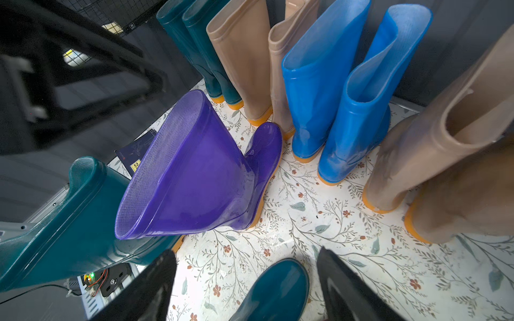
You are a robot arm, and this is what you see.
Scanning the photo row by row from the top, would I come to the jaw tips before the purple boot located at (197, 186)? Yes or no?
no
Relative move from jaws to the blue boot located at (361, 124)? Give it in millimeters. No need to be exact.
121 to the right / 31 up / 128 forward
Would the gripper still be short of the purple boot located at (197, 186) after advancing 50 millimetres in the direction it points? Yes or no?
yes
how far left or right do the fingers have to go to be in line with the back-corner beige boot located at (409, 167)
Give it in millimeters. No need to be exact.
181 to the right
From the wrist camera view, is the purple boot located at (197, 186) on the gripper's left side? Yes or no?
yes
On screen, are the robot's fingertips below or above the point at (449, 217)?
below
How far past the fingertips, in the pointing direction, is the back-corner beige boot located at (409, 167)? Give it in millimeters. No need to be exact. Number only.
116
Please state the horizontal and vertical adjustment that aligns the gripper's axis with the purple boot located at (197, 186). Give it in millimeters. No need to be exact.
60 to the left / 31 down
